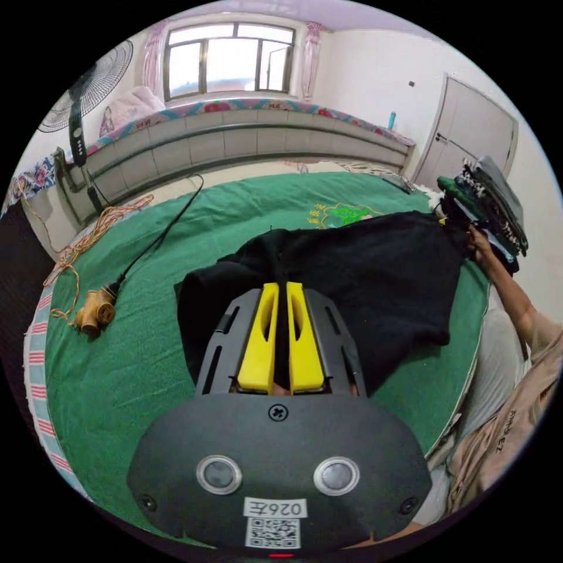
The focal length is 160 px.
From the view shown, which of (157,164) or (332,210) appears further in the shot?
(157,164)

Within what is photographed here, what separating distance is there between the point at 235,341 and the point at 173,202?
1.360 feet

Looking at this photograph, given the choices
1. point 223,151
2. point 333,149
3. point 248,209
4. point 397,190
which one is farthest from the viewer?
point 333,149

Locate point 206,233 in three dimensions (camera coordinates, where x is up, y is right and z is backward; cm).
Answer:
(10.3, -14.9, -28.9)

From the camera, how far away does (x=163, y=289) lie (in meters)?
0.206

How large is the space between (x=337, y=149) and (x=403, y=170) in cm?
118.9

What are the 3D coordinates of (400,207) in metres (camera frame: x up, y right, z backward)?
(0.264, 0.391, -0.431)

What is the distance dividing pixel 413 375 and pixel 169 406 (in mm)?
299

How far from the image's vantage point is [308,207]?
355mm

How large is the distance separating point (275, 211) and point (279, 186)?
0.102 metres

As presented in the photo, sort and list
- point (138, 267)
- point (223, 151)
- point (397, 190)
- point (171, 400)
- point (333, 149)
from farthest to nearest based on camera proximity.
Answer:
1. point (333, 149)
2. point (223, 151)
3. point (397, 190)
4. point (138, 267)
5. point (171, 400)

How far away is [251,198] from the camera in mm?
341

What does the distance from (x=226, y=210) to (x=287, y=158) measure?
977 mm

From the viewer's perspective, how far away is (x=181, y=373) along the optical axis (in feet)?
0.486

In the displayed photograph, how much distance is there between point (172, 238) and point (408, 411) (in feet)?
1.532

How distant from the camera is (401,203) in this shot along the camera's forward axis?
0.459 m

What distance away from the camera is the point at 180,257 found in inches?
9.64

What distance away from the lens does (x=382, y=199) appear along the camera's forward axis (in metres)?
0.444

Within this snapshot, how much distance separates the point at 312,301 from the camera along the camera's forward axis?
10.2 cm

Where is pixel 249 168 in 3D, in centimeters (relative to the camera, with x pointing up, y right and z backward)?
(43.0, -12.4, -50.2)

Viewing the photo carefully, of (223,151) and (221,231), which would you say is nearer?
(221,231)

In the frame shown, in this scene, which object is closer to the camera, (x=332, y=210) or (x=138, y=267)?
(x=138, y=267)

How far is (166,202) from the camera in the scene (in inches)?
12.92
